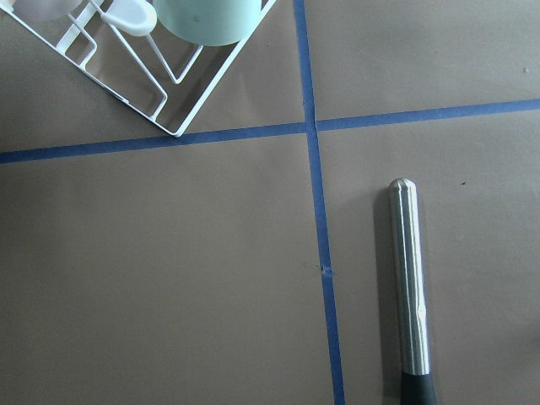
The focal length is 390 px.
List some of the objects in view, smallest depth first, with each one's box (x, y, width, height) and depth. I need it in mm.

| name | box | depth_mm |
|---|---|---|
| mint green cup | [153, 0, 109, 46] | 251 |
| silver metal utensil handle | [389, 178, 42, 197] | 345 |
| white dish rack | [0, 0, 249, 137] | 355 |

